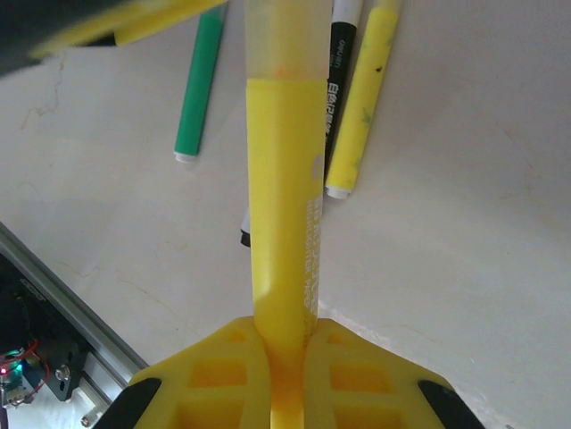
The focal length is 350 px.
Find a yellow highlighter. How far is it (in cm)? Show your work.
Location: (384, 17)
Endpoints: (349, 94), (376, 101)
Apparent size = sqrt((376 - 349)^2 + (101 - 94)^2) = 28 px
Real size: about 1.4 cm
Distance from the camera = focal length * real size / apparent size = 350 * 1.4 / 28 = 17.5 cm
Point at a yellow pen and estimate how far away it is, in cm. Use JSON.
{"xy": [286, 30], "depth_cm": 6.0}
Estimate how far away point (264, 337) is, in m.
0.080
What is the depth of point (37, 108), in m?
0.355
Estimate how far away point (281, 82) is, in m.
0.062
